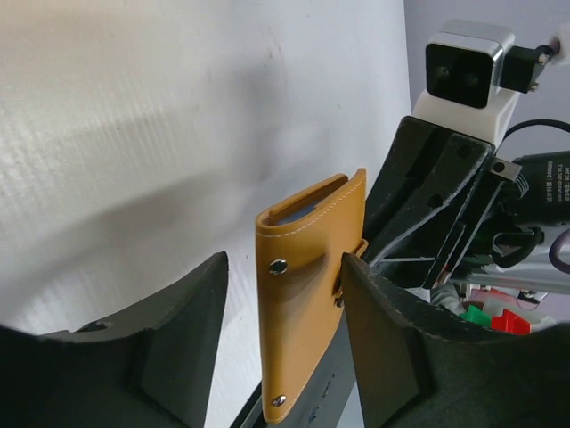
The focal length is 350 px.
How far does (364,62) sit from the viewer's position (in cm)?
46.3

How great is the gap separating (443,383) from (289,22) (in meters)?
0.310

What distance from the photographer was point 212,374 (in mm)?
109

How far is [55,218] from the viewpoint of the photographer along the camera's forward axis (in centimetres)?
14.4

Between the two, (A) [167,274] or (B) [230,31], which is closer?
(A) [167,274]

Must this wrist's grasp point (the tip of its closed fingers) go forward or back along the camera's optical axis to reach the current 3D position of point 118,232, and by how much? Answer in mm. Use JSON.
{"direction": "forward", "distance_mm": 19}

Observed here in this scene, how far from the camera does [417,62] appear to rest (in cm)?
70.0

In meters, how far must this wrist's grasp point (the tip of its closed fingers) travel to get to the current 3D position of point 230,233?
0.098

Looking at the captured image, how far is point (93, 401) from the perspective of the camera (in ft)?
0.164

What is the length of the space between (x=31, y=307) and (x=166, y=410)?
0.100 metres

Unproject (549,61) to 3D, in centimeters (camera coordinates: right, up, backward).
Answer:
(14.9, 8.8, -19.2)

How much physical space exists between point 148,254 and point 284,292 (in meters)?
0.094

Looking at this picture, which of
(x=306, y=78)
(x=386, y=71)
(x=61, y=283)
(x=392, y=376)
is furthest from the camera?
(x=386, y=71)

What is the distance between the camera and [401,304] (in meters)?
0.088

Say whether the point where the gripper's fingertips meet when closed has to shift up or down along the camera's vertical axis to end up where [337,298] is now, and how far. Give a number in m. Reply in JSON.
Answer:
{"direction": "down", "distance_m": 0.021}

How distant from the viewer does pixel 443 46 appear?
0.663ft

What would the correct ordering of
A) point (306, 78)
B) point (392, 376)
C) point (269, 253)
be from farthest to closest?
point (306, 78)
point (269, 253)
point (392, 376)

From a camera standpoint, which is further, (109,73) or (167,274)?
(167,274)

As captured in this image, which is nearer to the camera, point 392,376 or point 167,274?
point 392,376

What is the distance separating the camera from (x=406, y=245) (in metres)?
0.217

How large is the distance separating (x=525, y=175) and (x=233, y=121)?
0.216m

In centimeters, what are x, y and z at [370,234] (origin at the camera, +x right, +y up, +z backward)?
(5.2, -0.9, -20.7)

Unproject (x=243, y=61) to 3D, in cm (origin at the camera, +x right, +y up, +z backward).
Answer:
(-2.8, 11.1, -24.5)

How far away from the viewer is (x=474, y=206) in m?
0.218

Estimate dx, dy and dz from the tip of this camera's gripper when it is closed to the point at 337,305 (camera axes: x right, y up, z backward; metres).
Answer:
(0.029, -0.025, -0.023)

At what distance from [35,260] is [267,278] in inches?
3.74

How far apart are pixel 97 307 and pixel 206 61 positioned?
0.152 metres
